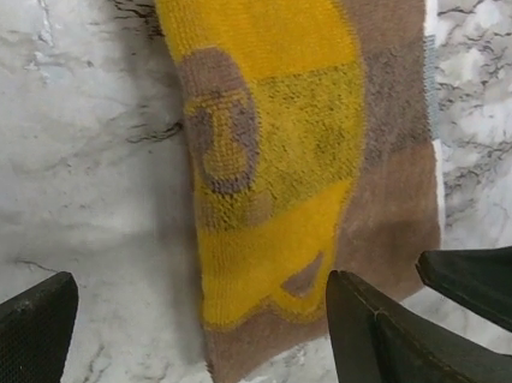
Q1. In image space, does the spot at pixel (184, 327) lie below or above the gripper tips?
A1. In the photo, the spot at pixel (184, 327) is below the gripper tips.

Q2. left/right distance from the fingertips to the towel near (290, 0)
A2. Probably 1.2 in to the right.

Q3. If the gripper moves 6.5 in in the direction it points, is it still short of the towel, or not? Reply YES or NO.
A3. NO

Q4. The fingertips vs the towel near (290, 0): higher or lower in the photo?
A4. In the photo, the fingertips appear lower than the towel near (290, 0).

